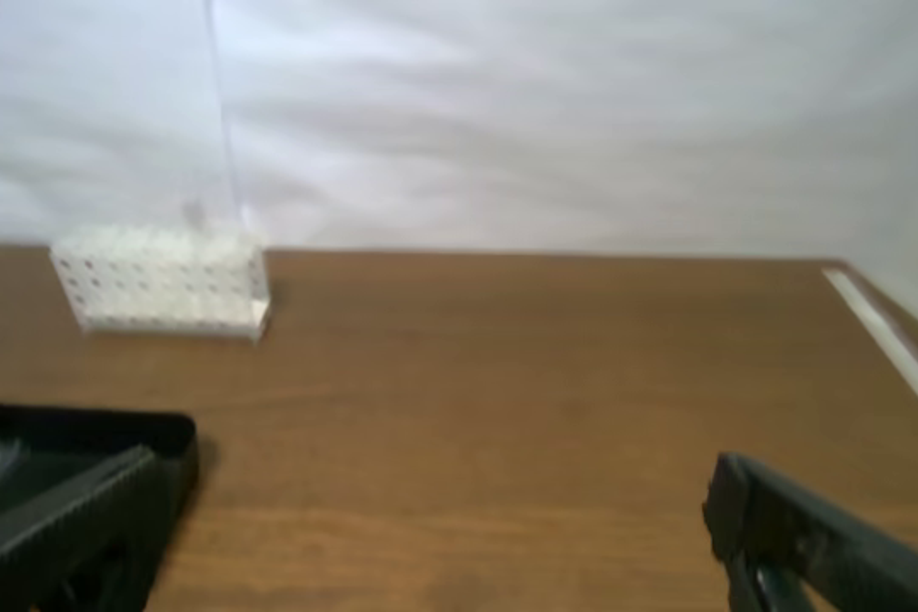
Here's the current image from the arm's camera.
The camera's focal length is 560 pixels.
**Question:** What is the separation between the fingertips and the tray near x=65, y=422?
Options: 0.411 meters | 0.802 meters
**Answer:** 0.411 meters

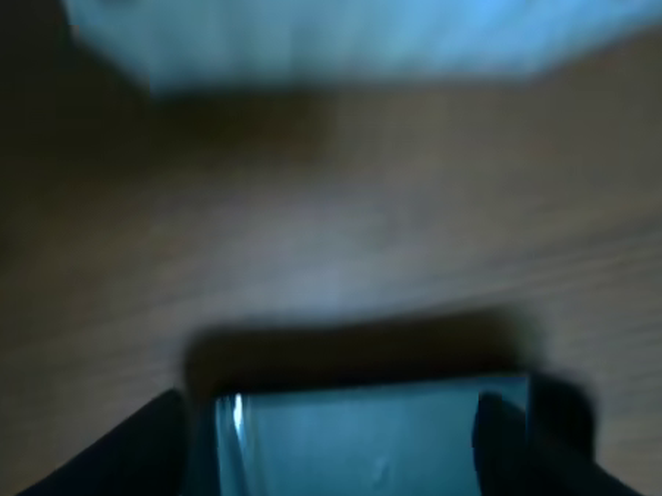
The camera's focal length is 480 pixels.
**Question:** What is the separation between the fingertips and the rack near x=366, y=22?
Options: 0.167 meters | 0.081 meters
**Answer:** 0.167 meters

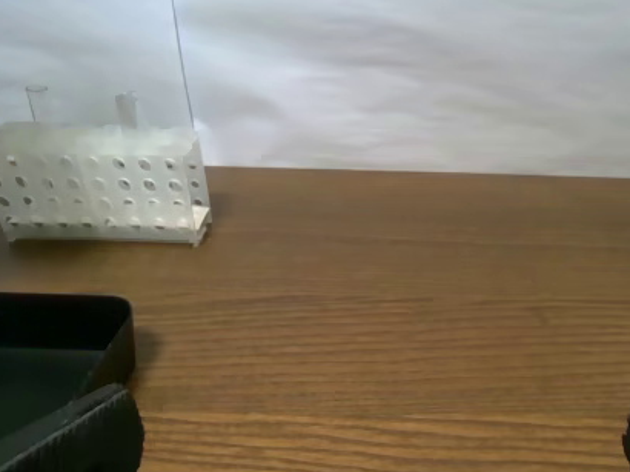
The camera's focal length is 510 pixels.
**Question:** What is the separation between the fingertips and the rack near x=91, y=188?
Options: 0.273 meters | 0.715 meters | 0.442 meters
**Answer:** 0.442 meters

